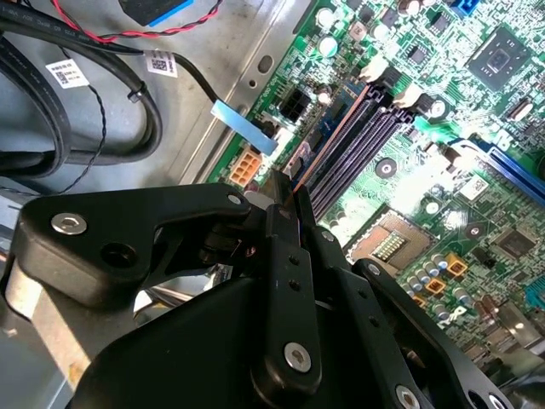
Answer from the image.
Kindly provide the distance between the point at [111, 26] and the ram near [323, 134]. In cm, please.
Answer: 11.6 centimeters
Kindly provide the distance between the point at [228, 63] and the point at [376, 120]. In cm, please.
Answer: 8.2 centimeters
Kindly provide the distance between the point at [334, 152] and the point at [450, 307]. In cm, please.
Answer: 15.1 centimeters
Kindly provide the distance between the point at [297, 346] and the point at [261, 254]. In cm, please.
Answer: 4.1 centimeters
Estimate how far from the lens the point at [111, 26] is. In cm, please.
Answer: 16.2 centimeters
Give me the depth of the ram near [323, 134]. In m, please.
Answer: 0.172 meters
